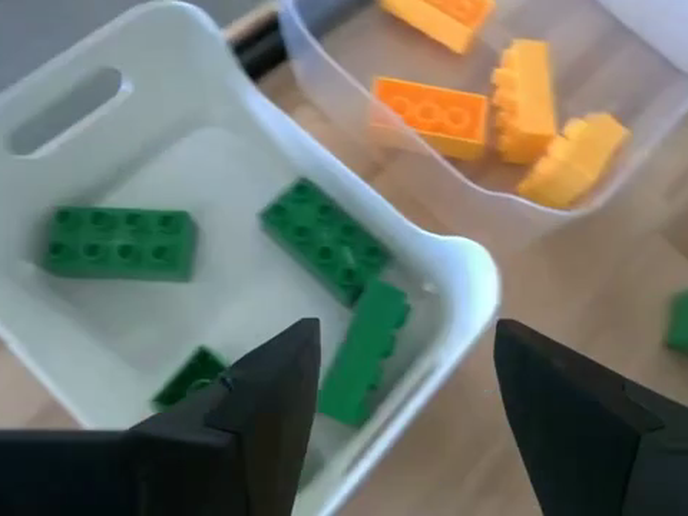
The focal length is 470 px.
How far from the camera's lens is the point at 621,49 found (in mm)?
312

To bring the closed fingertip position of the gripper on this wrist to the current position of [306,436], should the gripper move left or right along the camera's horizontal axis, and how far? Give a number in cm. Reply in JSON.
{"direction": "left", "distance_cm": 2.4}

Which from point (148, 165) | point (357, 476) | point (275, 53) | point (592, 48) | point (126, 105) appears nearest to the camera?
point (357, 476)

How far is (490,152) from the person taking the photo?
0.916 ft

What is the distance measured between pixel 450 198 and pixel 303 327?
0.16m

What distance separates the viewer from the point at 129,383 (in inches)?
9.09

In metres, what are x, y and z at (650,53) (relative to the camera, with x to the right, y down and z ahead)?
(0.216, -0.144, 0.312)

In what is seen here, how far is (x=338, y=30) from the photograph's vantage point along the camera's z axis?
304 mm

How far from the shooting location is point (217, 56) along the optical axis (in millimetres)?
223

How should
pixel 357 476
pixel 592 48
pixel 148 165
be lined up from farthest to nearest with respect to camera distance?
1. pixel 592 48
2. pixel 148 165
3. pixel 357 476

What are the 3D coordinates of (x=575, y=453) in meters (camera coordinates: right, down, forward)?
(0.037, 0.031, 0.070)

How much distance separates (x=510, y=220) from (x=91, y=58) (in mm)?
196

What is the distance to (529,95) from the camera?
255 millimetres

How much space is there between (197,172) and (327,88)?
0.09 meters

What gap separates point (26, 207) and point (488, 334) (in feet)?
0.78

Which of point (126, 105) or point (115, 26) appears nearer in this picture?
point (115, 26)

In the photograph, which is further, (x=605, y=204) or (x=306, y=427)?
(x=605, y=204)

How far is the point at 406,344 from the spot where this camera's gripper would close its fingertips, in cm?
13.8

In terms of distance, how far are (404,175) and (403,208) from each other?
19 mm

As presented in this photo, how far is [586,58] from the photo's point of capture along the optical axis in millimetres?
309

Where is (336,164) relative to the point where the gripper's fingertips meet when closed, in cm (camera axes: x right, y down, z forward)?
(-2.0, -6.3, 10.5)

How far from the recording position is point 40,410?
0.757ft

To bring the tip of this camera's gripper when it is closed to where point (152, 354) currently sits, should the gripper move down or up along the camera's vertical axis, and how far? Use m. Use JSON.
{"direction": "down", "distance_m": 0.028}

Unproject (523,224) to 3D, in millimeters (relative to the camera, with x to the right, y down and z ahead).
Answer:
(83, -16, 210)

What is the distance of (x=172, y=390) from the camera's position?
0.687ft

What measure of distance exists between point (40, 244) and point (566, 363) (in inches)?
9.79

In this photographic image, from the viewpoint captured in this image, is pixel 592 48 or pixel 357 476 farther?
pixel 592 48
